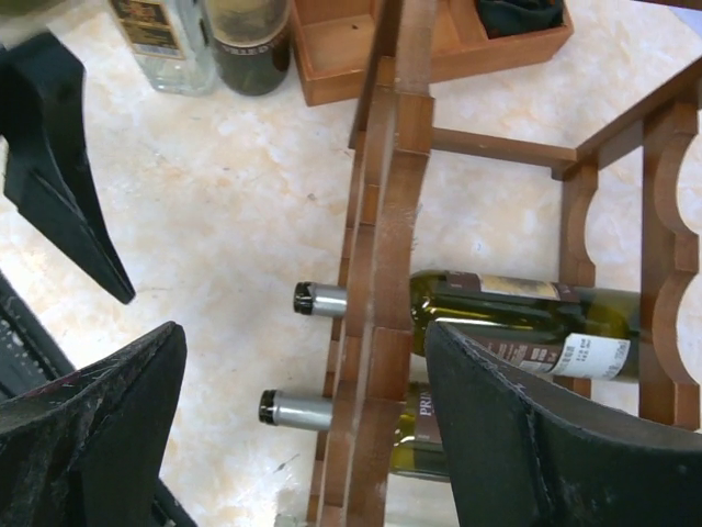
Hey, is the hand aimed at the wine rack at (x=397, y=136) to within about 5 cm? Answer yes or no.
yes
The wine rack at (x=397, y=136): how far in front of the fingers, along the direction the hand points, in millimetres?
around 79 mm
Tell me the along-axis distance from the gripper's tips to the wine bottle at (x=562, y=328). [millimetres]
around 112 mm
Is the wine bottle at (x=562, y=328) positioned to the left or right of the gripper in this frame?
right
